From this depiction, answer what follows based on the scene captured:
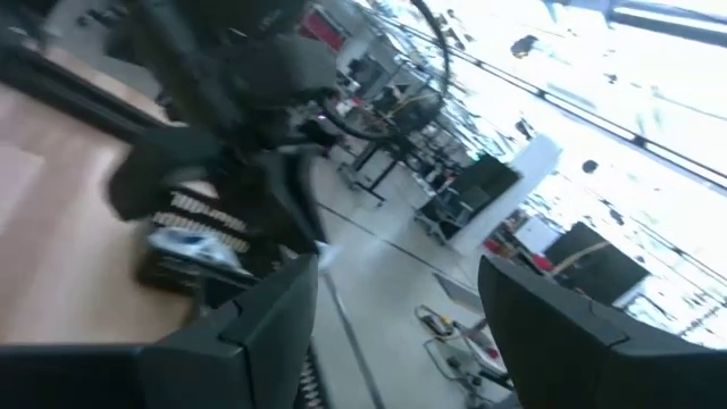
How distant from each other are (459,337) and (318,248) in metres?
3.14

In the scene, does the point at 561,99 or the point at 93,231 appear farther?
the point at 561,99

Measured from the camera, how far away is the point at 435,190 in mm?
5257

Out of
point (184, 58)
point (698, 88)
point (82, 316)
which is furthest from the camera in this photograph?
point (698, 88)

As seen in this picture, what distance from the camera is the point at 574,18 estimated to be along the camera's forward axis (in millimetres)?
4032

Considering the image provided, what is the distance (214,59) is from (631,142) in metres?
5.14

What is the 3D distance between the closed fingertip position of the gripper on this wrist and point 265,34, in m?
0.19

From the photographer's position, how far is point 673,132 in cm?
393.7

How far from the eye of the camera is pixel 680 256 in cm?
398.3

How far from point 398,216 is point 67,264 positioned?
4.62 metres

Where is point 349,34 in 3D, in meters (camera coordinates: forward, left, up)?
(4.860, 0.193, 2.238)

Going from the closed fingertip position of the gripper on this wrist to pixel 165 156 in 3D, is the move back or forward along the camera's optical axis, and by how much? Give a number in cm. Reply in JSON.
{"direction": "forward", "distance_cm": 8.6}

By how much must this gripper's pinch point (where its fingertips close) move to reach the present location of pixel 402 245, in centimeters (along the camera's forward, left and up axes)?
(387.7, -40.4, -42.0)

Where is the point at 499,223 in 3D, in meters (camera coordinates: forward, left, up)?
(4.755, -1.735, -0.233)

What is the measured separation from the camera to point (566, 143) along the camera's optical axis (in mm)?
4665

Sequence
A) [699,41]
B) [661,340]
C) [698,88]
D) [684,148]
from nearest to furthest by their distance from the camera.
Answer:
[661,340] < [699,41] < [698,88] < [684,148]

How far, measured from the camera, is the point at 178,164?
0.20 m

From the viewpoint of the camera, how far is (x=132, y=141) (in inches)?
18.67

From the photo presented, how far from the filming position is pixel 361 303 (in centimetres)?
247.1

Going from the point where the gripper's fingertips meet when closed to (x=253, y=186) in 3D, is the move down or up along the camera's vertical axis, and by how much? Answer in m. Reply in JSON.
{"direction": "up", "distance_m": 0.030}

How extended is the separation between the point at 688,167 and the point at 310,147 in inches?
198.31

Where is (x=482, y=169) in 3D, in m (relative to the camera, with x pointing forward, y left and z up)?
(4.866, -1.550, 0.462)

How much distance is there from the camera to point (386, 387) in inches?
75.67

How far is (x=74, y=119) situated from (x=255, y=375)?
1.659 ft

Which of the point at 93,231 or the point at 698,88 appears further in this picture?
the point at 698,88

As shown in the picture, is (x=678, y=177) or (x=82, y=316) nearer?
(x=82, y=316)

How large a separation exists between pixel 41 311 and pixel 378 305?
8.162ft
